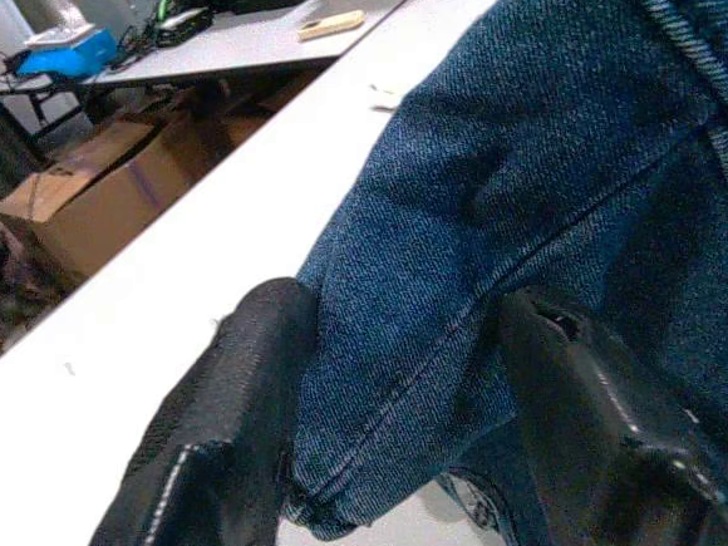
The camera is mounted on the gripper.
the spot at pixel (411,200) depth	9.9 cm
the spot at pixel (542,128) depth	8.3 cm
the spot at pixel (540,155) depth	8.5 cm
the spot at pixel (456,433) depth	10.7 cm
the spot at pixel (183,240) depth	60.8 cm
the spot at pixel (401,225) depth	9.8 cm
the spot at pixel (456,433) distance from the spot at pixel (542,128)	6.3 cm
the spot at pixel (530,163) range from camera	8.7 cm
